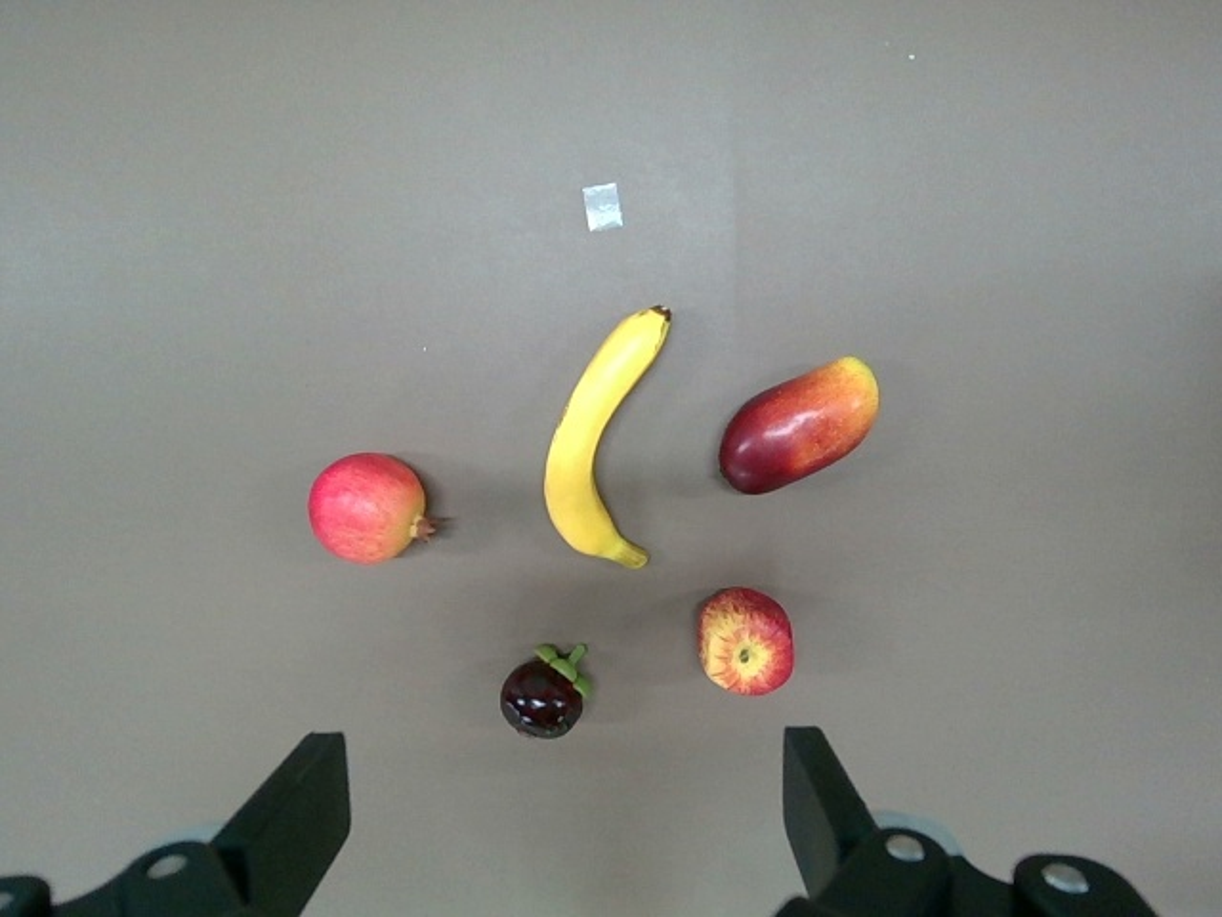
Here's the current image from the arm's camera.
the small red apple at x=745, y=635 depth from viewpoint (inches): 20.1
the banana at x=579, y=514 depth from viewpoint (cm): 52.7
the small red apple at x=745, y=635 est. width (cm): 6.4
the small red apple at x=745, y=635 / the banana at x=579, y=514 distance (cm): 14.2
